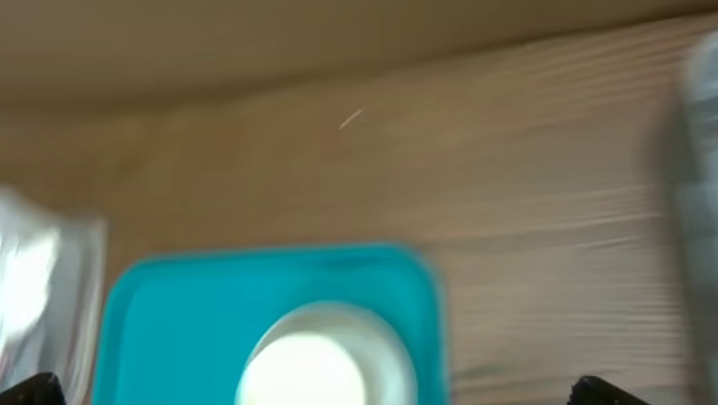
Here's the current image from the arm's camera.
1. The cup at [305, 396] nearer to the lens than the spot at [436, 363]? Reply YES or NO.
YES
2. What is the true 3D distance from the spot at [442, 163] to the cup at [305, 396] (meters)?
approx 0.21m
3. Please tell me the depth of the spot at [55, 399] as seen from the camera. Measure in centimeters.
Somewhere near 9cm.
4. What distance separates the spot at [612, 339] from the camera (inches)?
It's 14in away.
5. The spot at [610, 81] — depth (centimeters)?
It's roughly 41cm from the lens.
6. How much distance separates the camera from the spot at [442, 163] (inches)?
Depth: 17in.
